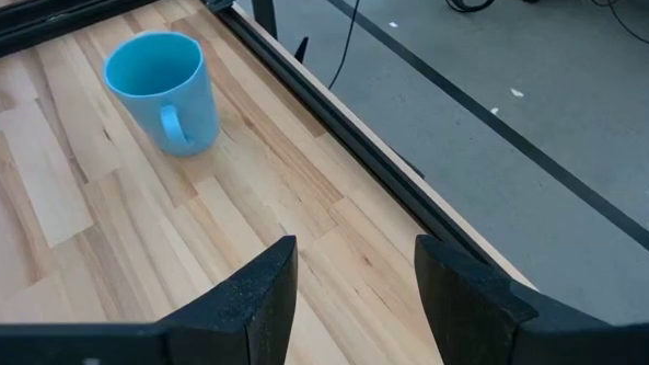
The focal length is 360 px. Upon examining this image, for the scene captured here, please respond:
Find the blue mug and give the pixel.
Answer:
(166,87)

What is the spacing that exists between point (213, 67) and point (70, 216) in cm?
24.1

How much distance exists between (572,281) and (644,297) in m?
0.23

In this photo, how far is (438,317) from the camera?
0.291 feet

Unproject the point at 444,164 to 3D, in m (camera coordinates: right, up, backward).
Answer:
(0.495, 0.072, -1.454)

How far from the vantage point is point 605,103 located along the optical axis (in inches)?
64.83

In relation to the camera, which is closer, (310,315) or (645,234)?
(310,315)

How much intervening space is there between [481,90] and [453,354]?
5.974ft

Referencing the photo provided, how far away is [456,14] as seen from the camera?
200.2cm

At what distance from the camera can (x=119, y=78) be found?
0.34 m

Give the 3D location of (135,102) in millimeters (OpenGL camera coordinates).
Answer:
(-164, 69, -309)

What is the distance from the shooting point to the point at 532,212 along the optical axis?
1341 mm

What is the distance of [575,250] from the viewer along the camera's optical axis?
1.26m

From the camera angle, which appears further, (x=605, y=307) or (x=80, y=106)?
(x=605, y=307)

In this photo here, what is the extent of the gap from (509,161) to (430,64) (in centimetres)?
64.3

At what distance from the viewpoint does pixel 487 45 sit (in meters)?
1.86

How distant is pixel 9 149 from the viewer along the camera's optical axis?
1.284ft

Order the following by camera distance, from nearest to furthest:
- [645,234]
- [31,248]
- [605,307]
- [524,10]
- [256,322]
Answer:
1. [256,322]
2. [31,248]
3. [605,307]
4. [645,234]
5. [524,10]
